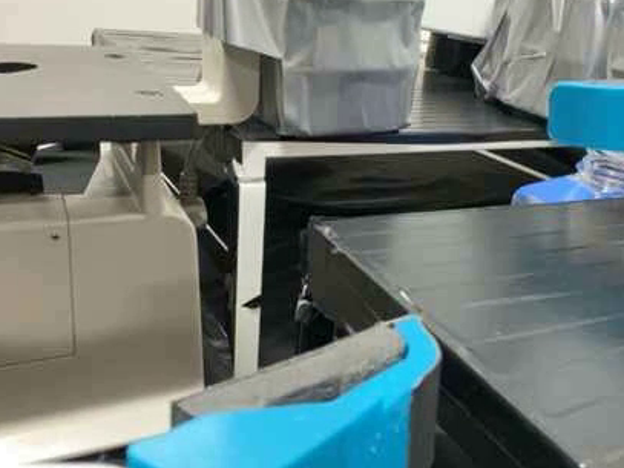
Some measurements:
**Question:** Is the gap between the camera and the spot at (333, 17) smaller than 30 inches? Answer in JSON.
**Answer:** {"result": true}

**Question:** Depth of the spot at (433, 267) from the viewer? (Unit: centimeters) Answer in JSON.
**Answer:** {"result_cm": 21.9}

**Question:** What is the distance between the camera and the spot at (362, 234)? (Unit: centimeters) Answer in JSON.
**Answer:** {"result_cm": 24.2}

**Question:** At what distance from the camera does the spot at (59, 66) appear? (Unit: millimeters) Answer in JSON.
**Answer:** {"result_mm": 370}

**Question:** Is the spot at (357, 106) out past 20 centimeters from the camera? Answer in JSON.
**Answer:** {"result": true}

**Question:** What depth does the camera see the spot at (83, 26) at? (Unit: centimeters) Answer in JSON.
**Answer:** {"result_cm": 92.8}

